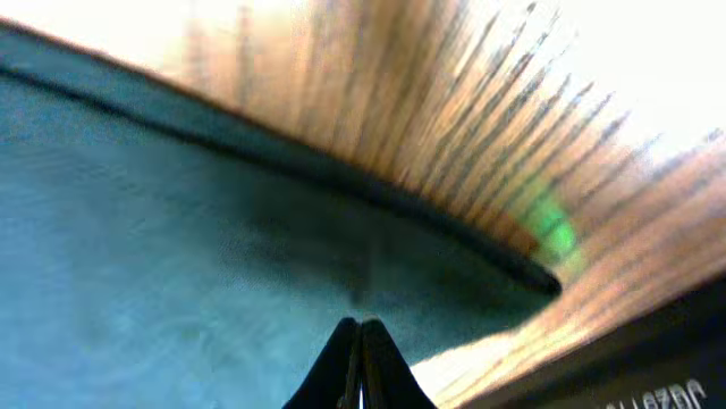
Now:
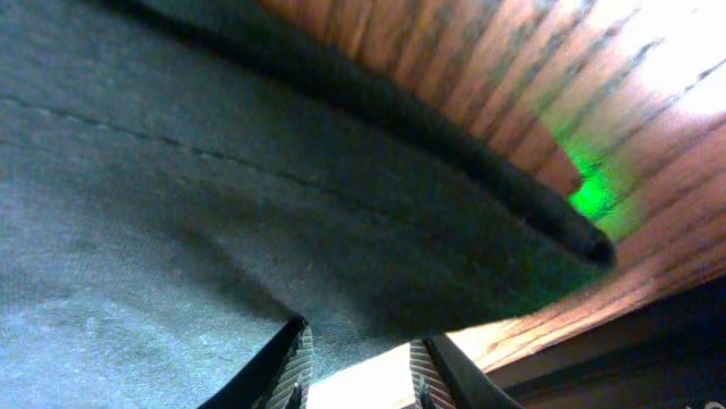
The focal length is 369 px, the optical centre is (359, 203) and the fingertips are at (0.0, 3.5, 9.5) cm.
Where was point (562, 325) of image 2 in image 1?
[549, 344]
